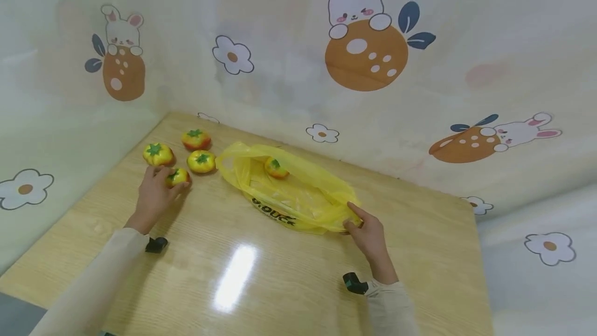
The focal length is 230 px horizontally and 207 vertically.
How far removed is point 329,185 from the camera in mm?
614

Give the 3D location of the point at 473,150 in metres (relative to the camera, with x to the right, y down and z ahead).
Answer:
(0.426, -0.045, 0.529)

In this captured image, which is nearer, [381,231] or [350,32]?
[350,32]

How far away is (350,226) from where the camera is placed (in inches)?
19.13

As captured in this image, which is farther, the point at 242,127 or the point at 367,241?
the point at 242,127

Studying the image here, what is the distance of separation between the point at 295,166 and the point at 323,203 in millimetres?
150

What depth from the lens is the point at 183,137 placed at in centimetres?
62.4

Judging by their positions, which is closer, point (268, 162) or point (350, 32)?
point (350, 32)

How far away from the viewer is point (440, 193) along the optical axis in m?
0.716

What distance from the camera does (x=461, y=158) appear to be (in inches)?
22.28

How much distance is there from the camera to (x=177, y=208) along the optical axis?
56.7 centimetres

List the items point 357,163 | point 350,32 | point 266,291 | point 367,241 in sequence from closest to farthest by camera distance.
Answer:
point 350,32 → point 367,241 → point 266,291 → point 357,163

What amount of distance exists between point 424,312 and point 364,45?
608 millimetres

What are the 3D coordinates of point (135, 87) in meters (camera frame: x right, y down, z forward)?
(-0.373, -0.219, 0.559)

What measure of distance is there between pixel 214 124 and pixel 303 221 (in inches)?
17.19

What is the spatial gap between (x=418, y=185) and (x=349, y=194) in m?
0.277

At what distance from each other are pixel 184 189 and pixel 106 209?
18.5 centimetres

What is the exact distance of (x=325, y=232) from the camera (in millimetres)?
562

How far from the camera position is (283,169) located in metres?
0.591

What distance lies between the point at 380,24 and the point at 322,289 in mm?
555

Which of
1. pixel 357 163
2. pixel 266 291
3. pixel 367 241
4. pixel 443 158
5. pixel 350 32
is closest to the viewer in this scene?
pixel 350 32

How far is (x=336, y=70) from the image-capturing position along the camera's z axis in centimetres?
41.9

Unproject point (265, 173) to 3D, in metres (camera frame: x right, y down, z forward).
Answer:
(-0.064, 0.015, 0.646)
